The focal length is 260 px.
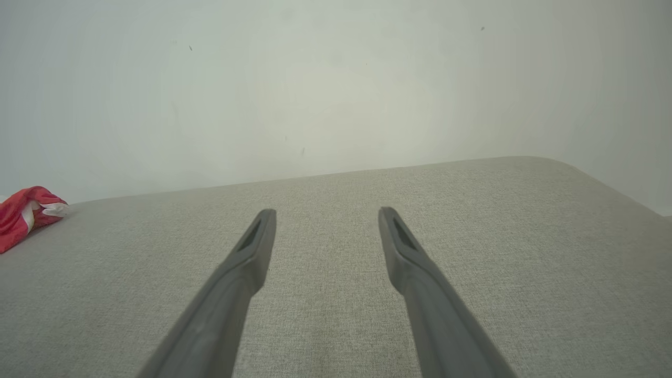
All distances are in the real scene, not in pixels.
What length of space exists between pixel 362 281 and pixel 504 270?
12.1cm

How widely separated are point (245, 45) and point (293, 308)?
1.693ft

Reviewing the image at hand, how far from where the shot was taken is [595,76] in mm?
471

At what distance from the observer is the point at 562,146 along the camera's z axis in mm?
537

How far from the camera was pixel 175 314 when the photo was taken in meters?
0.223

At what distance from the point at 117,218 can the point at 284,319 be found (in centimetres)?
37.4

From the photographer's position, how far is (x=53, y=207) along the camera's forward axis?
41.8 cm

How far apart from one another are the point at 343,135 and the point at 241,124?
22.9 cm

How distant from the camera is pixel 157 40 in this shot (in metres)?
0.508

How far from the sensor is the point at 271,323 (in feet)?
0.675

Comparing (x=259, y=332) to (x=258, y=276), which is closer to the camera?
(x=258, y=276)

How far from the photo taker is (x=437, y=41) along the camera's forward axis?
18.61 inches

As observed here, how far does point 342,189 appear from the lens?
0.383 m

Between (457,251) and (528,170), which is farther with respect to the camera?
(528,170)

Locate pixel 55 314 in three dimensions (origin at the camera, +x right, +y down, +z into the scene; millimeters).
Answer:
(-279, 105, 240)

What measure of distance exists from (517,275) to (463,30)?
0.462m

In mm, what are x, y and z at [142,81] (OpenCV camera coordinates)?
(-426, -278, 549)

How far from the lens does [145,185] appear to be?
26.59 inches

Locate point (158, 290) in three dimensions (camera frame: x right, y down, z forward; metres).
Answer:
(-0.175, 0.080, 0.248)

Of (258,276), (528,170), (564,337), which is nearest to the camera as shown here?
(258,276)

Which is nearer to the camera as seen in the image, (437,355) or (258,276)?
(437,355)

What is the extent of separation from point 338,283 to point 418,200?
161 millimetres

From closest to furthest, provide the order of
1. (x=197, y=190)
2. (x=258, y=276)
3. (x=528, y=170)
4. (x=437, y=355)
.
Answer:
(x=437, y=355) < (x=258, y=276) < (x=528, y=170) < (x=197, y=190)
